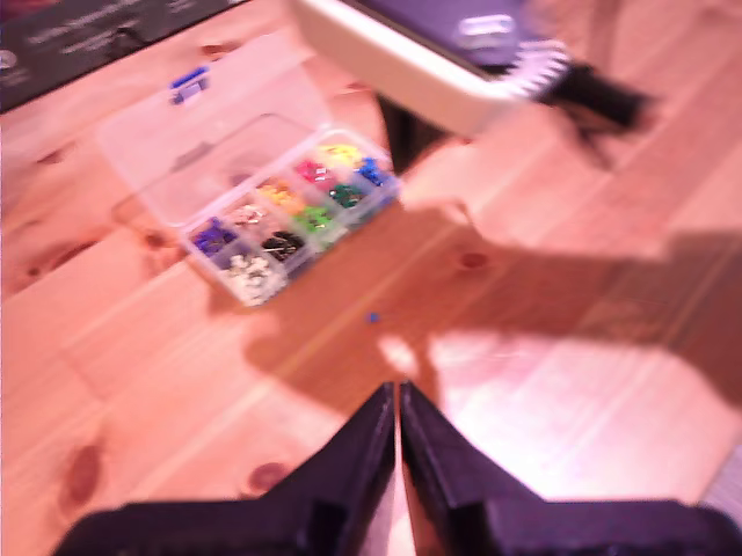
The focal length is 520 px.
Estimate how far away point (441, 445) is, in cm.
9.6
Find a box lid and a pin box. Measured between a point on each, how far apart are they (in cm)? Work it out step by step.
Box lid: pixel (217, 130), depth ≈ 35.0 cm
Pin box: pixel (235, 155), depth ≈ 35.1 cm
Offset in the image plane ≈ 2.1 cm
Depth offset = 35.1 - 35.0 = 0.1 cm
Straight-line distance = sqrt(offset in the image plane^2 + depth offset^2) = sqrt(2.1^2 + 0.1^2) = 2.1 cm
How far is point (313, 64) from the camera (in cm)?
40.3
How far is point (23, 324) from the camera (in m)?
0.28
